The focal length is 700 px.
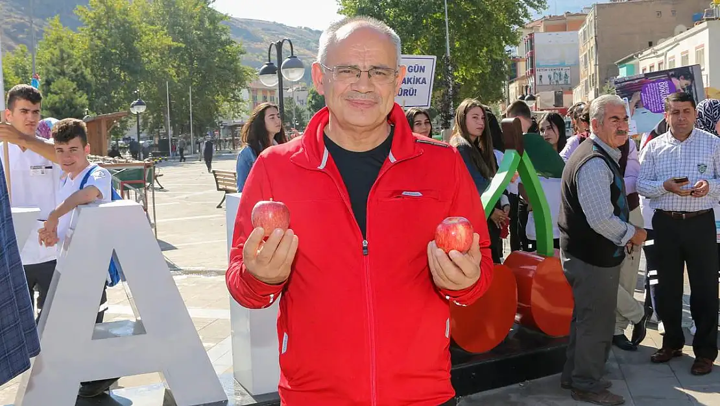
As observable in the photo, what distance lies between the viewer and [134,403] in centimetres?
483

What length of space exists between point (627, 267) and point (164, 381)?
4.29m

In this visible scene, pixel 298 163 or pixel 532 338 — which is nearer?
pixel 298 163

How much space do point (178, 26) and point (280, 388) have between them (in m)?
82.3

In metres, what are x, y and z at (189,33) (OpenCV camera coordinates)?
(-19.22, -19.04, 78.94)

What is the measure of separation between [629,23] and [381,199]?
77.1 meters

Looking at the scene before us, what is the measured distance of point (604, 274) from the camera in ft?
15.6

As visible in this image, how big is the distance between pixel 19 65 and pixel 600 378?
64.8m

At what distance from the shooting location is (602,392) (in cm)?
493

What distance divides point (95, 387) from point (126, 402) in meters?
0.33

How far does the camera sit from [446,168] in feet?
7.89

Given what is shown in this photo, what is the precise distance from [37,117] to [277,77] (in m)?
11.5

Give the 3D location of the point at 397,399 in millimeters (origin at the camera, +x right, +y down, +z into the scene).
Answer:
(119, 626, 2242)

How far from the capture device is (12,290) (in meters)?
2.24

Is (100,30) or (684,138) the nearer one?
(684,138)

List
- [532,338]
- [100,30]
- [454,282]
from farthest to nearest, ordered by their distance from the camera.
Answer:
[100,30]
[532,338]
[454,282]

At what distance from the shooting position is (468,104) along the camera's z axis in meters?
6.61

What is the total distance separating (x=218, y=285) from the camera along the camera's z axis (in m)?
9.36

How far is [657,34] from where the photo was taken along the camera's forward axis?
6944 cm

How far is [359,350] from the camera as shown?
223 centimetres

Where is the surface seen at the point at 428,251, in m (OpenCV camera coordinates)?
(0.21, 0.14, 2.10)

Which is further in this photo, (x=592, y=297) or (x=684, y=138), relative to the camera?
(x=684, y=138)

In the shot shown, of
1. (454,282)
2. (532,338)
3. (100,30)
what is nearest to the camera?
(454,282)
